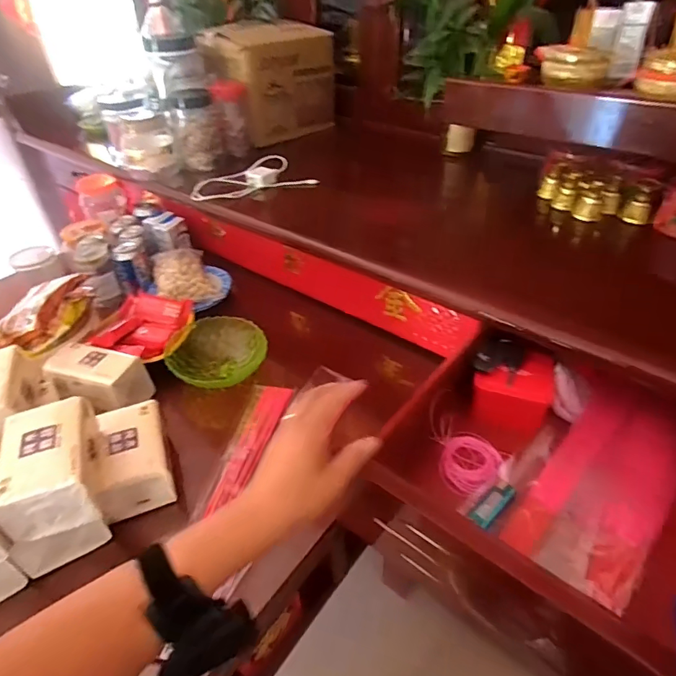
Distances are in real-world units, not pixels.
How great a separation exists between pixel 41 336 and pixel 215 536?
57.0 cm

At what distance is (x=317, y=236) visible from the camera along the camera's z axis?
4.577ft

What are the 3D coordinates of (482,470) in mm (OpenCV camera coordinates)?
(177, 161, 553)

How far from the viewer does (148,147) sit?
37.26 inches

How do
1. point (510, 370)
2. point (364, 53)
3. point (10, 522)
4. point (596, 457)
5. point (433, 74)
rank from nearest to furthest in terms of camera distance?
point (10, 522) → point (596, 457) → point (510, 370) → point (433, 74) → point (364, 53)

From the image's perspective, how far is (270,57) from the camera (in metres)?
1.009

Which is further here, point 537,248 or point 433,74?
point 537,248

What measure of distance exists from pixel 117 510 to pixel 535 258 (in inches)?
37.75

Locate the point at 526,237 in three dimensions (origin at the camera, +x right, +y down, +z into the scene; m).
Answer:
(0.435, -0.234, 1.045)

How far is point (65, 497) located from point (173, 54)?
2.967 ft

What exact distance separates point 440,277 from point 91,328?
841mm

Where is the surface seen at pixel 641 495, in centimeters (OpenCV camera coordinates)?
(34.0, 17.6, 50.8)

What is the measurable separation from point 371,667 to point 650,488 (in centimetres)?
83.6

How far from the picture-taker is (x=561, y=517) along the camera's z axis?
19.67 inches

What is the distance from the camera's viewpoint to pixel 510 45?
887 millimetres

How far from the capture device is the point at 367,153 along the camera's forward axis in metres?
1.284

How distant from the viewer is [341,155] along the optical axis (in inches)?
50.31

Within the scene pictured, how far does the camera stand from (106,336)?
0.771 m

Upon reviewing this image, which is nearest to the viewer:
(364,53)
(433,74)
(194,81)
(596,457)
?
(596,457)

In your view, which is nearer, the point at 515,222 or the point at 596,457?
the point at 596,457

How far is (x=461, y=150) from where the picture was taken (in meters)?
0.999

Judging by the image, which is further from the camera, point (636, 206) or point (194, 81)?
point (194, 81)

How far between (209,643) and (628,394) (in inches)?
21.59
